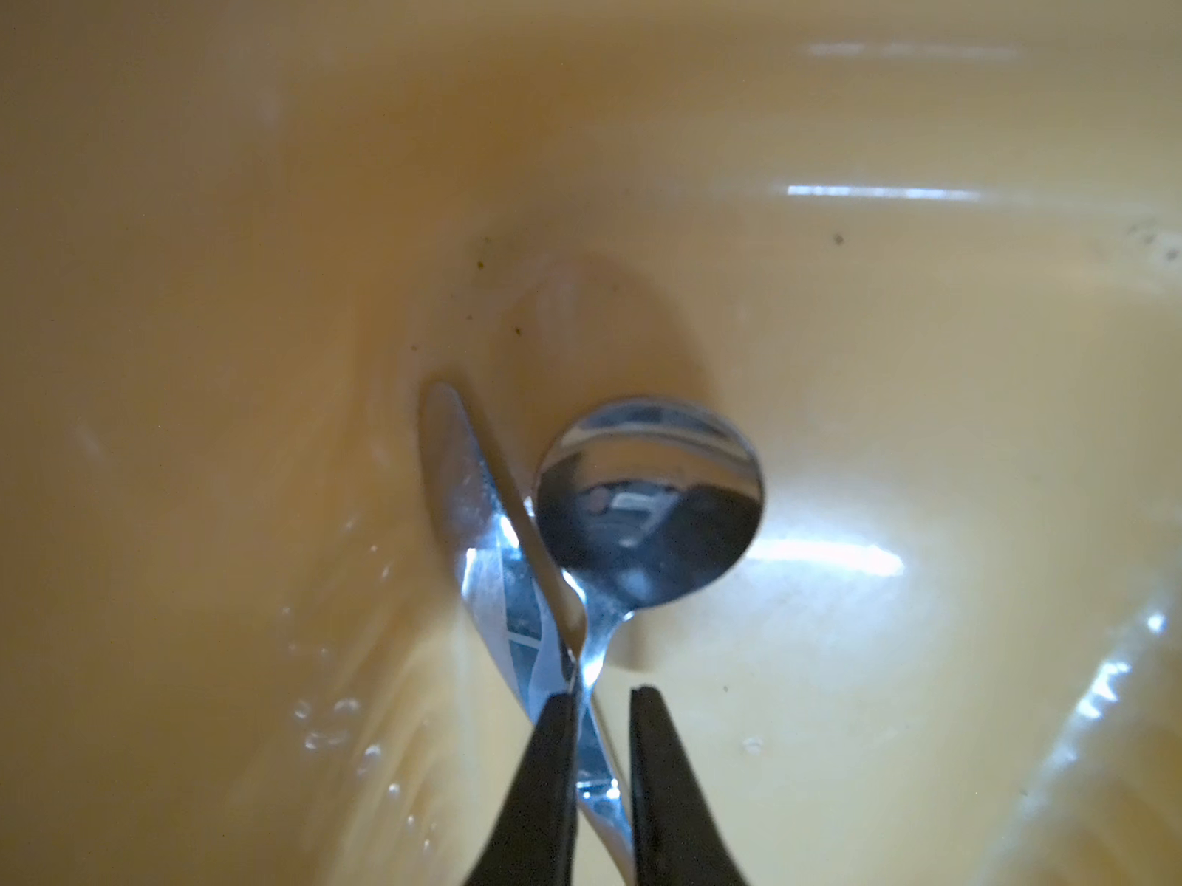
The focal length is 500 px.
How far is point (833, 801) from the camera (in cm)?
11.8
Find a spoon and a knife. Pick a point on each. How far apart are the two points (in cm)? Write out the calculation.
Spoon: at (648, 492), depth ≈ 7.5 cm
Knife: at (481, 521), depth ≈ 8.4 cm
Difference across the image ≈ 2.8 cm
Depth difference = 8.4 - 7.5 = 0.9 cm
Total distance = √(difference across the image² + depth difference²) = √(2.8² + 0.9²) = 2.9 cm
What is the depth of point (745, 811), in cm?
12.2
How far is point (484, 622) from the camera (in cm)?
9.1
